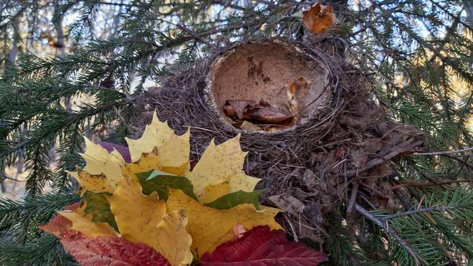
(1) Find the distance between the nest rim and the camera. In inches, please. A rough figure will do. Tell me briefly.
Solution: From where the picture was taken, the nest rim is about 16 inches away.
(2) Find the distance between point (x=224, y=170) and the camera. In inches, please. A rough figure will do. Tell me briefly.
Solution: From where the picture was taken, point (x=224, y=170) is about 10 inches away.
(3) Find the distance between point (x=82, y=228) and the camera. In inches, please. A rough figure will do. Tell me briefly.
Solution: From where the picture was taken, point (x=82, y=228) is about 10 inches away.
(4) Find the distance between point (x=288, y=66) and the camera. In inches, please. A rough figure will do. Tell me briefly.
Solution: From where the picture was taken, point (x=288, y=66) is about 17 inches away.
